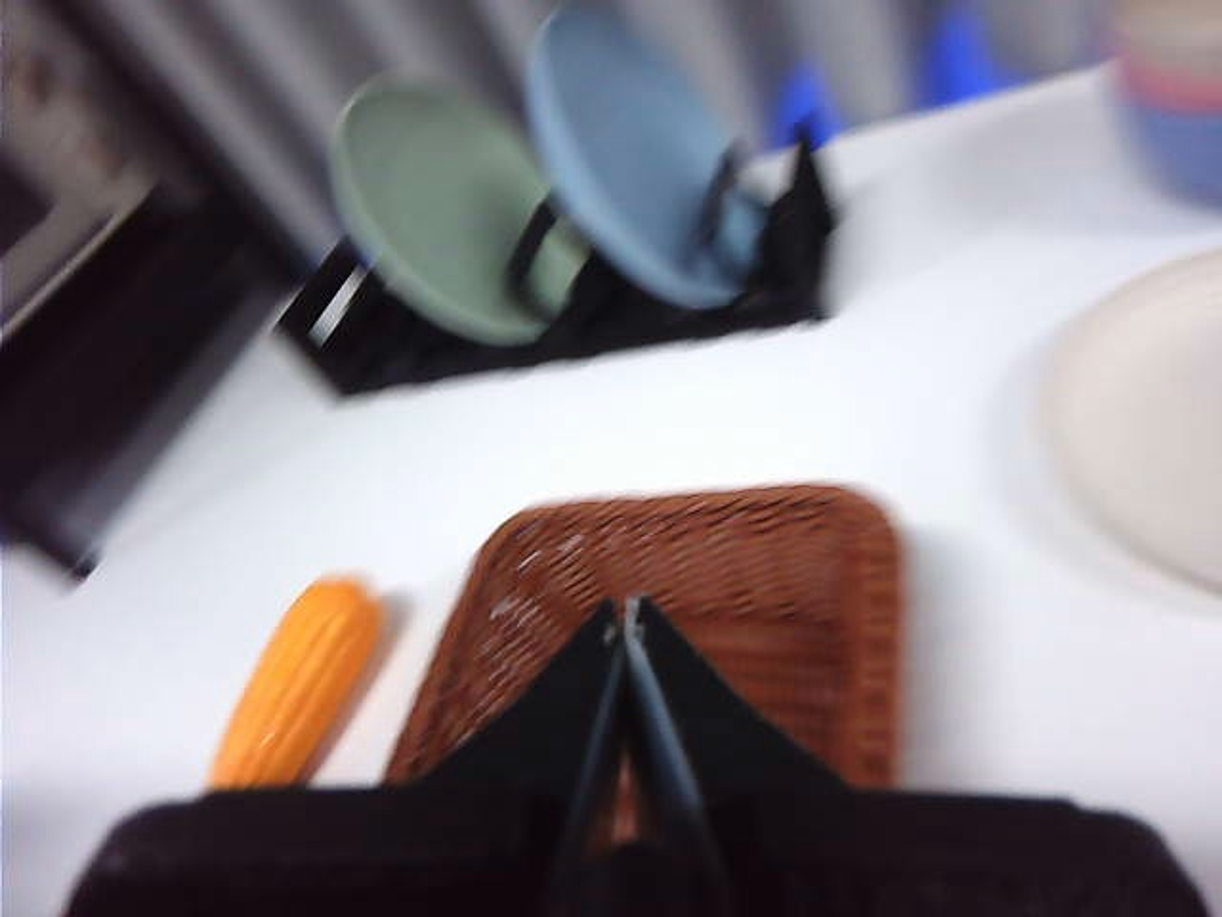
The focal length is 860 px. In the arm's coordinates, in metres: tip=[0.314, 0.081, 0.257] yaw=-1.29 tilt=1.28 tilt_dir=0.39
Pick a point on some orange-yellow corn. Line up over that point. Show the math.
Orange-yellow corn: pixel (296, 681)
Spot straight below the gripper: below the picture
Error right in the picture ≈ -0.243 m
Error up in the picture ≈ 0.187 m
Picture right, in the arm's axes = (cos(yaw), sin(yaw)) = (cos(-1.29), sin(-1.29)) = (0.277, -0.961)
Picture up, in the arm's axes = (-sin(yaw), cos(yaw)) = (0.961, 0.277)
Move = error right × picture right + error up × picture up = -0.243 × (0.277, -0.961) + 0.187 × (0.961, 0.277) = (0.112, 0.285) m
New position = tip + move = (0.314, 0.081) + (0.112, 0.285) = (0.426, 0.366) m
Distance to move = √(0.112² + 0.285²) = 0.306 m
Lined up to begin with (within 0.02 m)? 0.306 ≥ 0.02, so no
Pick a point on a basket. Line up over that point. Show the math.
Basket: pixel (707, 612)
Spot straight below the gripper: below the picture
Error right in the picture ≈ -0.036 m
Error up in the picture ≈ 0.189 m
Picture right, in the arm's axes = (cos(yaw), sin(yaw)) = (cos(-1.29), sin(-1.29)) = (0.277, -0.961)
Picture up, in the arm's axes = (-sin(yaw), cos(yaw)) = (0.961, 0.277)
Move = error right × picture right + error up × picture up = -0.036 × (0.277, -0.961) + 0.189 × (0.961, 0.277) = (0.172, 0.087) m
New position = tip + move = (0.314, 0.081) + (0.172, 0.087) = (0.486, 0.168) m
Distance to move = √(0.172² + 0.087²) = 0.193 m
Lined up to begin with (within 0.02 m)? 0.193 ≥ 0.02, so no
